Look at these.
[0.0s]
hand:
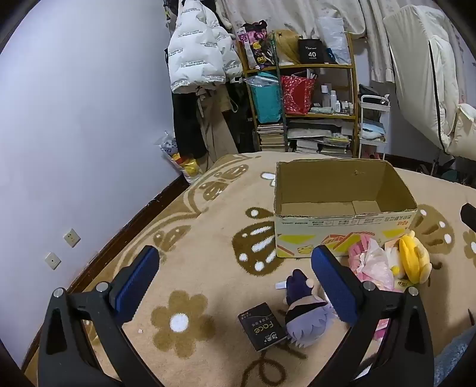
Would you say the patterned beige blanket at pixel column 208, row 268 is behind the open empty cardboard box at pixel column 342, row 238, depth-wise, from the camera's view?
yes
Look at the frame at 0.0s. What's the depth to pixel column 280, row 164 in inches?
13.4 in
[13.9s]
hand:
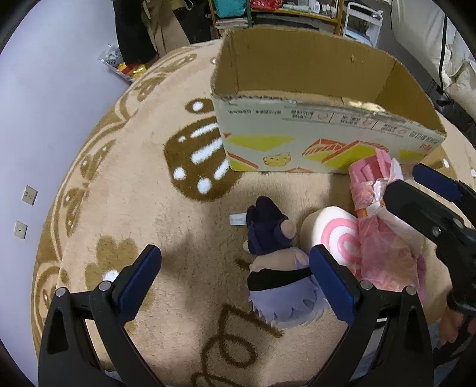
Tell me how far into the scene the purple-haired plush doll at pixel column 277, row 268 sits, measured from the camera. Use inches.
4.8 in
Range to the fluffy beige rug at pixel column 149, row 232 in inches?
7.5 in
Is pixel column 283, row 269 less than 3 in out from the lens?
no
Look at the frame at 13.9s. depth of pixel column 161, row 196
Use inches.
8.1 in
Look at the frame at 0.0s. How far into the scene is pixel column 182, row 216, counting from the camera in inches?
18.4 in
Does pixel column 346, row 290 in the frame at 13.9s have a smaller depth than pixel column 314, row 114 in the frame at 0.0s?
yes
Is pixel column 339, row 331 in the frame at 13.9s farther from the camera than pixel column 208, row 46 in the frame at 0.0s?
no
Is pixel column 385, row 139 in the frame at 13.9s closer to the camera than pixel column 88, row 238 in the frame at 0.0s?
yes
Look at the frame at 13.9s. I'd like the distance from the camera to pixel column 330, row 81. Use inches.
8.2 in
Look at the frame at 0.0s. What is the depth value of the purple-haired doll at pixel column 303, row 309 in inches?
7.2 in
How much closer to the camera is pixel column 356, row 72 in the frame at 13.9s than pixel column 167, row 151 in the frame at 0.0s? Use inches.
38.7 in
